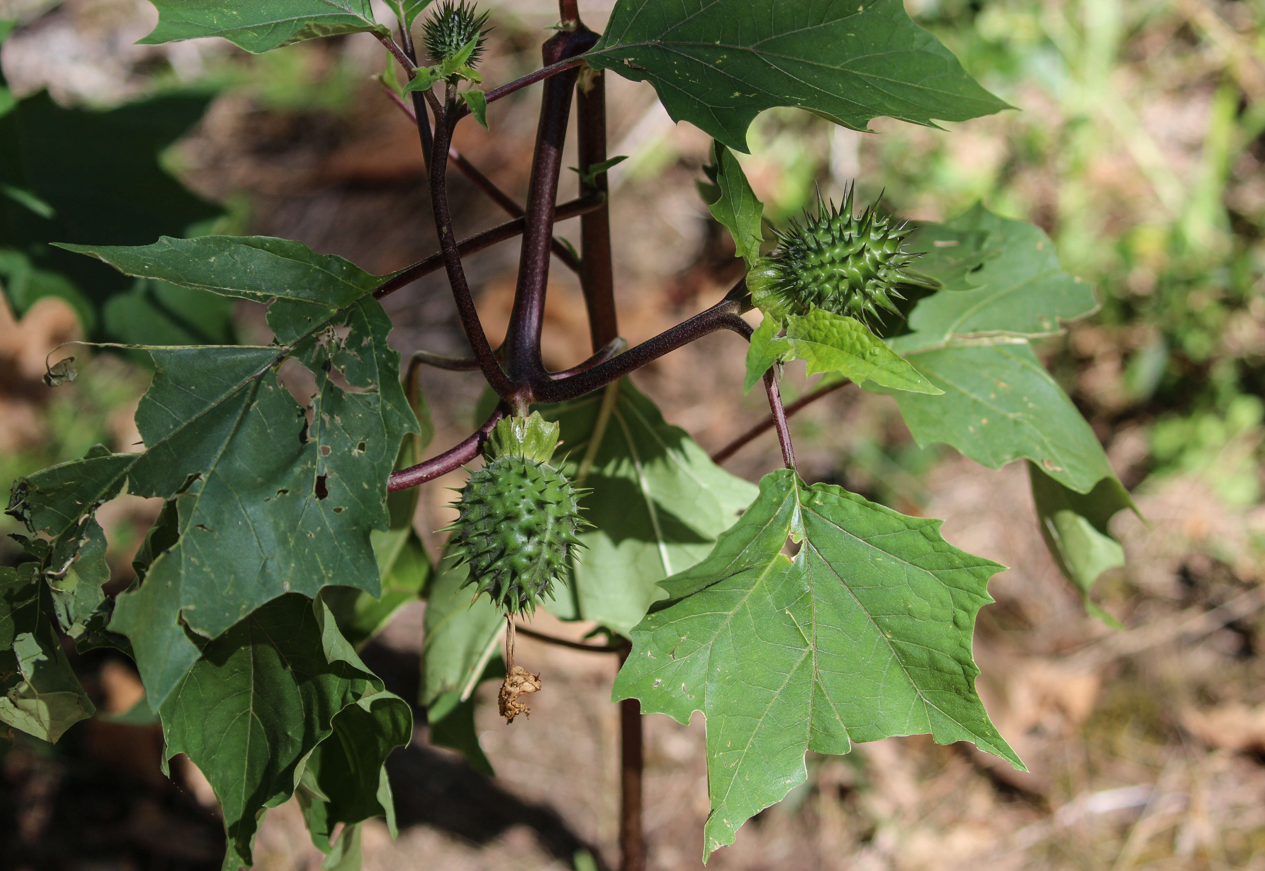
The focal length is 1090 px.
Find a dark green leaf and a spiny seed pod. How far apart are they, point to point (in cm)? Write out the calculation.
Dark green leaf: pixel (814, 645), depth ≈ 25.7 cm
Spiny seed pod: pixel (516, 515), depth ≈ 25.0 cm
Offset in the image plane ≈ 7.6 cm
Depth offset = 25.7 - 25.0 = 0.7 cm
Total distance = √(offset in the image plane² + depth offset²) = √(7.6² + 0.7²) = 7.6 cm
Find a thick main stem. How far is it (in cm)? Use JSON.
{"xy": [540, 213], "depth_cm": 28.3}
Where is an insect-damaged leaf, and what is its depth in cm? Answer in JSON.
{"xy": [249, 453], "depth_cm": 25.7}
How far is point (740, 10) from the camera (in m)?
0.27
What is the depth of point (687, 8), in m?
0.27
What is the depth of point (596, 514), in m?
0.36
